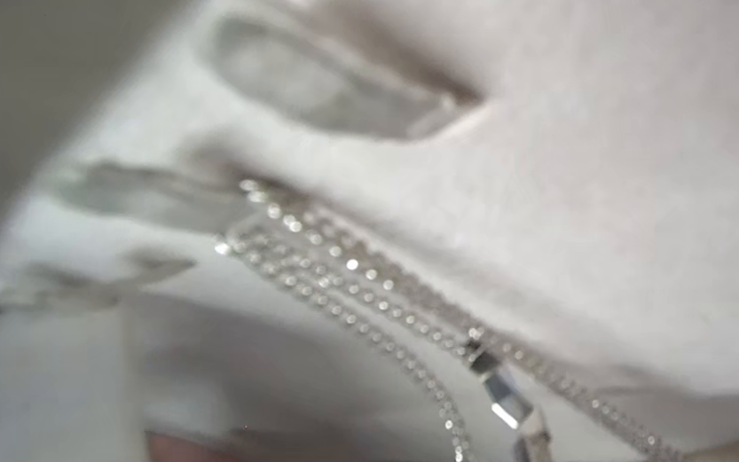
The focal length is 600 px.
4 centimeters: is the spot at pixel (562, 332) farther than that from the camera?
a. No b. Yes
b.
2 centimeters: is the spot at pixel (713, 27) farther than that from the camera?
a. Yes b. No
a.
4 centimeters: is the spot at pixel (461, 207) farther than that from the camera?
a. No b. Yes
b.
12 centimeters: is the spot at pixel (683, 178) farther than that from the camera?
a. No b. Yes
a.
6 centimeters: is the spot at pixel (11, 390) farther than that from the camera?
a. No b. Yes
b.
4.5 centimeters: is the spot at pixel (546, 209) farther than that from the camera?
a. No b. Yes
b.
